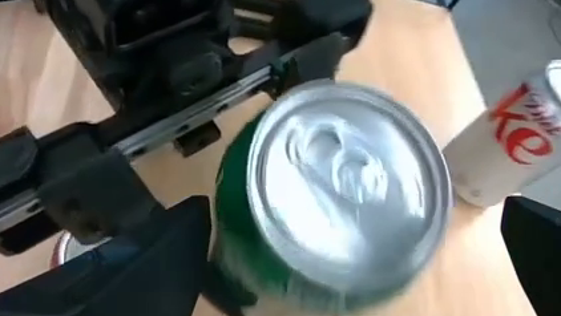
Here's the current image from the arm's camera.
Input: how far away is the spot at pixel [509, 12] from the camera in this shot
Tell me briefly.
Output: The depth is 264 centimeters.
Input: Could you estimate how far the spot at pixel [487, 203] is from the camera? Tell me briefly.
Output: Its depth is about 34 centimeters.
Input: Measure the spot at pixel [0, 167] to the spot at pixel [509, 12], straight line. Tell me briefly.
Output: My estimate is 311 centimeters.
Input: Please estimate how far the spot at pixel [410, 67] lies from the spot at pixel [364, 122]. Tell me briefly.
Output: Around 34 centimeters.
